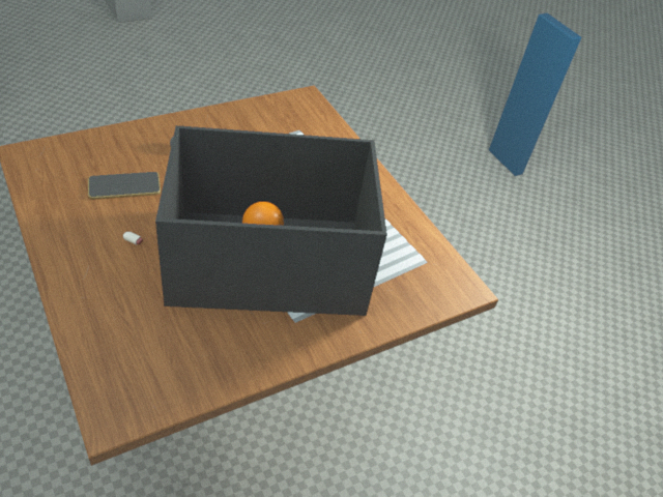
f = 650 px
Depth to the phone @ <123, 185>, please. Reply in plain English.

The depth of the phone @ <123, 185> is 4.6 ft.

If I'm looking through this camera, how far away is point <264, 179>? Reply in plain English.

From where the picture was taken, point <264, 179> is about 4.3 ft away.

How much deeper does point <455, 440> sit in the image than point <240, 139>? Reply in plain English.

From the camera, point <455, 440> is more distant than point <240, 139> by 1.9 ft.

